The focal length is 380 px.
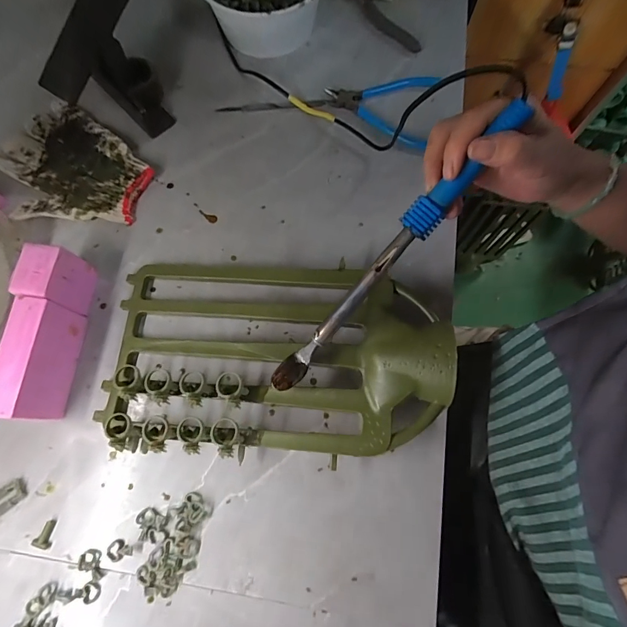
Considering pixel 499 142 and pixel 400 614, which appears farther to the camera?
pixel 400 614

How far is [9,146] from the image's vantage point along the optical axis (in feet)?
1.592

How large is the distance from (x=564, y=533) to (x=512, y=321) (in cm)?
98.2

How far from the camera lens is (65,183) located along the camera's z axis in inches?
18.25

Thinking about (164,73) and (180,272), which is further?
(164,73)

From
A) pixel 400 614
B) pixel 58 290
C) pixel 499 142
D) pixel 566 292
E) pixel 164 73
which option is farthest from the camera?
pixel 566 292

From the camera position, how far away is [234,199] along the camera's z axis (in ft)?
1.517

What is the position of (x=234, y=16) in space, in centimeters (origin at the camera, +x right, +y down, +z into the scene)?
(-9.9, -37.4, 48.0)

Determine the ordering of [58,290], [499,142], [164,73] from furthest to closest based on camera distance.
[164,73]
[58,290]
[499,142]

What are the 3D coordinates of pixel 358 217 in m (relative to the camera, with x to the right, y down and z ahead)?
(0.052, -0.112, 0.447)

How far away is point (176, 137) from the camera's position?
49.4cm

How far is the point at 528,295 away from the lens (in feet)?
3.925

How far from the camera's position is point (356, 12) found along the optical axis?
57.5cm

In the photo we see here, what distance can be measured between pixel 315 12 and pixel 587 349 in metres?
0.507

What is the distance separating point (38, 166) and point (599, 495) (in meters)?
0.646

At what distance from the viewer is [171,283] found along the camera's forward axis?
42.7 cm

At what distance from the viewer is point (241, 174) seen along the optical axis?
0.471 meters

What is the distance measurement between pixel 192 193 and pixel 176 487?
1.084ft

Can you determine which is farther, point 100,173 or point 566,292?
point 566,292

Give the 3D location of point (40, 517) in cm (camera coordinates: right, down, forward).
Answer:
(-26.0, 19.4, 36.3)

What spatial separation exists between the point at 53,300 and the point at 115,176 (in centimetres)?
18.4

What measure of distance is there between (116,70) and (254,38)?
177 millimetres

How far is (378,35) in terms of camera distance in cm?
56.1
